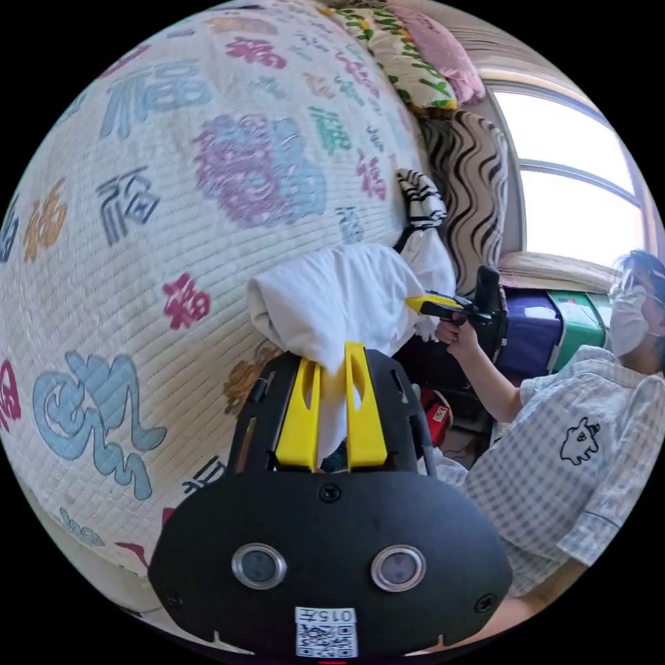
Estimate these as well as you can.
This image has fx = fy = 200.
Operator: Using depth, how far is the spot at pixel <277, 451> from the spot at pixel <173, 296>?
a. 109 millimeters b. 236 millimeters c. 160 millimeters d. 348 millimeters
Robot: c
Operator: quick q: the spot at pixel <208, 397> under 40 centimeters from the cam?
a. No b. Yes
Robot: b
